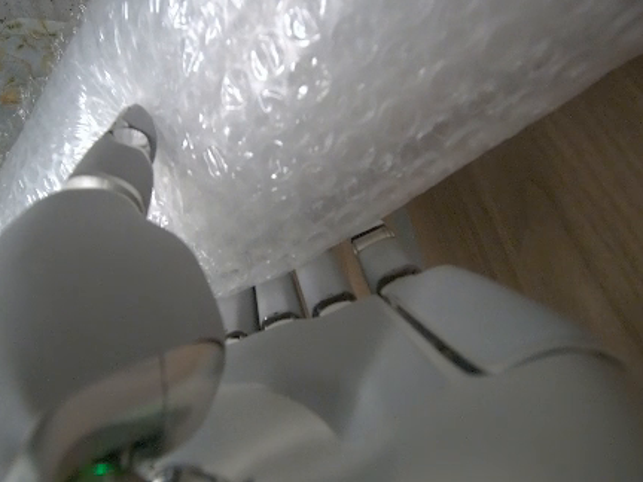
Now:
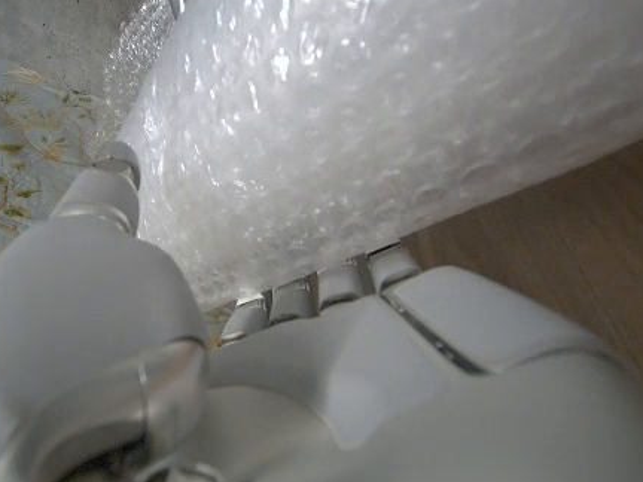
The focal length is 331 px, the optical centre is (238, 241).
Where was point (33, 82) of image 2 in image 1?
out of view
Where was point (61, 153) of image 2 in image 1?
[19, 94]
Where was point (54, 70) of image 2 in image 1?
out of view
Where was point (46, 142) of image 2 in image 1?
out of view
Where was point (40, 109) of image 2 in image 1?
out of view
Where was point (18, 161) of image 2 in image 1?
out of view
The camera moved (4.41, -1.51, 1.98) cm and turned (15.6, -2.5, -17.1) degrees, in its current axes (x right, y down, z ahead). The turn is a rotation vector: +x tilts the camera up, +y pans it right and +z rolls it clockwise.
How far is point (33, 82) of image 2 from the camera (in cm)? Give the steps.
Same point in image 1: out of view, so can't triangulate
Depth by eye ≈ 80.2 cm
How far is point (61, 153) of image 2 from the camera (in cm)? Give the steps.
Same point in image 1: (19, 94)
Lens distortion: small, but non-square pixels can throw off triangulation
Depth by eye ≈ 66.3 cm
